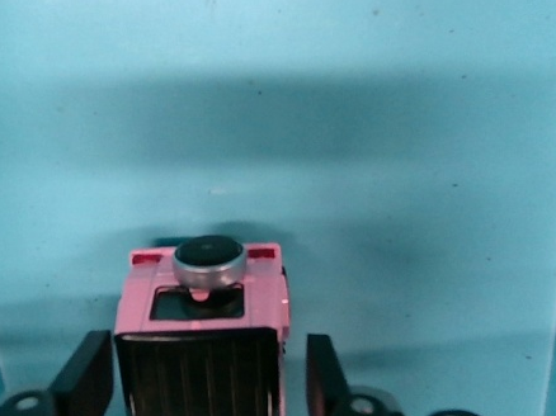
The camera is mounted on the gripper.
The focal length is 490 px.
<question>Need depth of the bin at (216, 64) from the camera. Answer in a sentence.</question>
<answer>From the viewpoint of this photo, the bin at (216, 64) is 0.154 m away.</answer>
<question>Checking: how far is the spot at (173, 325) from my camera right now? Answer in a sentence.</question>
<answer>The depth of the spot at (173, 325) is 0.131 m.</answer>
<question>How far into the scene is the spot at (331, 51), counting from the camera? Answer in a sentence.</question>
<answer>From the lens, the spot at (331, 51) is about 0.156 m away.</answer>
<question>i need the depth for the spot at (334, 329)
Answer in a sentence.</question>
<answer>The spot at (334, 329) is at a depth of 0.193 m.</answer>
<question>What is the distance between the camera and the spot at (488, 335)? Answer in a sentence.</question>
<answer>From the viewpoint of this photo, the spot at (488, 335) is 0.200 m away.</answer>
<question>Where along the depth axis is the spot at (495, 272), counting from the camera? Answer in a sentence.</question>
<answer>The distance from the camera to the spot at (495, 272) is 0.190 m.</answer>
